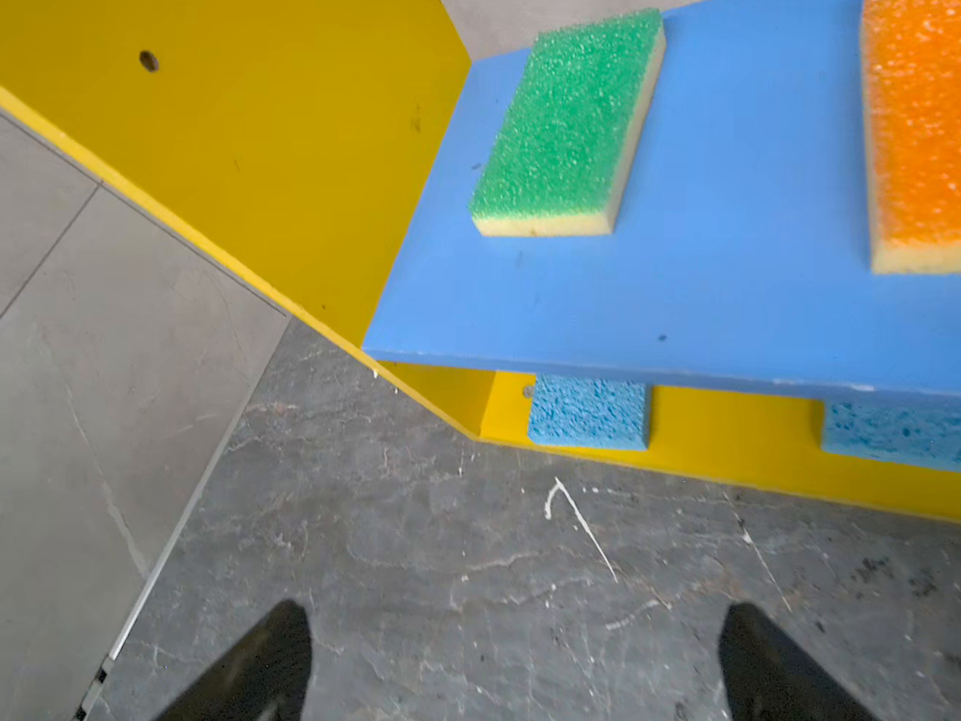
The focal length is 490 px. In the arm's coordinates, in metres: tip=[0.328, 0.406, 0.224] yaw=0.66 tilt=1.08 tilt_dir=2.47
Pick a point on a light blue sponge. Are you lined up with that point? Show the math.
Light blue sponge: pixel (933, 439)
Spot straight below the gripper: (673, 653)
Error right in the picture ≈ 0.140 m
Error up in the picture ≈ 0.079 m
Picture right, in the arm's axes = (cos(yaw), sin(yaw)) = (cos(0.66), sin(0.66)) = (0.790, 0.613)
Picture up, in the arm's axes = (-sin(yaw), cos(yaw)) = (-0.613, 0.790)
Move = error right · picture right + error up · picture up = 0.140 · (0.790, 0.613) + 0.079 · (-0.613, 0.790) = (0.062, 0.148) m
New position = tip + move = (0.328, 0.406) + (0.062, 0.148) = (0.390, 0.554) m
Length of the move = √(0.062² + 0.148²) = 0.160 m
Lined up (within 0.02 m)? 0.160 ≥ 0.02, so no
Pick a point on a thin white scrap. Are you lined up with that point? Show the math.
Thin white scrap: pixel (559, 487)
Spot straight below the gripper: (673, 653)
Error right in the picture ≈ -0.058 m
Error up in the picture ≈ 0.090 m
Picture right, in the arm's axes = (cos(yaw), sin(yaw)) = (cos(0.66), sin(0.66)) = (0.790, 0.613)
Picture up, in the arm's axes = (-sin(yaw), cos(yaw)) = (-0.613, 0.790)
Move = error right · picture right + error up · picture up = -0.058 · (0.790, 0.613) + 0.090 · (-0.613, 0.790) = (-0.101, 0.036) m
New position = tip + move = (0.328, 0.406) + (-0.101, 0.036) = (0.227, 0.442) m
Length of the move = √((-0.101)² + 0.036²) = 0.107 m
Lined up (within 0.02 m)? 0.107 ≥ 0.02, so no
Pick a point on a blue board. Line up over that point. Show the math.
Blue board: pixel (729, 291)
Spot straight below the gripper: (673, 653)
Error right in the picture ≈ 0.060 m
Error up in the picture ≈ 0.104 m
Picture right, in the arm's axes = (cos(yaw), sin(yaw)) = (cos(0.66), sin(0.66)) = (0.790, 0.613)
Picture up, in the arm's axes = (-sin(yaw), cos(yaw)) = (-0.613, 0.790)
Move = error right · picture right + error up · picture up = 0.060 · (0.790, 0.613) + 0.104 · (-0.613, 0.790) = (-0.016, 0.119) m
New position = tip + move = (0.328, 0.406) + (-0.016, 0.119) = (0.312, 0.525) m
Length of the move = √((-0.016)² + 0.119²) = 0.120 m
Lined up before the move (within 0.02 m)? 0.120 ≥ 0.02, so no
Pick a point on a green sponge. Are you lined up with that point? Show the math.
Green sponge: pixel (555, 178)
Spot straight below the gripper: (673, 653)
Error right in the picture ≈ 0.003 m
Error up in the picture ≈ 0.165 m
Picture right, in the arm's axes = (cos(yaw), sin(yaw)) = (cos(0.66), sin(0.66)) = (0.790, 0.613)
Picture up, in the arm's axes = (-sin(yaw), cos(yaw)) = (-0.613, 0.790)
Move = error right · picture right + error up · picture up = 0.003 · (0.790, 0.613) + 0.165 · (-0.613, 0.790) = (-0.099, 0.132) m
New position = tip + move = (0.328, 0.406) + (-0.099, 0.132) = (0.229, 0.538) m
Length of the move = √((-0.099)² + 0.132²) = 0.165 m
Lined up (within 0.02 m)? 0.165 ≥ 0.02, so no
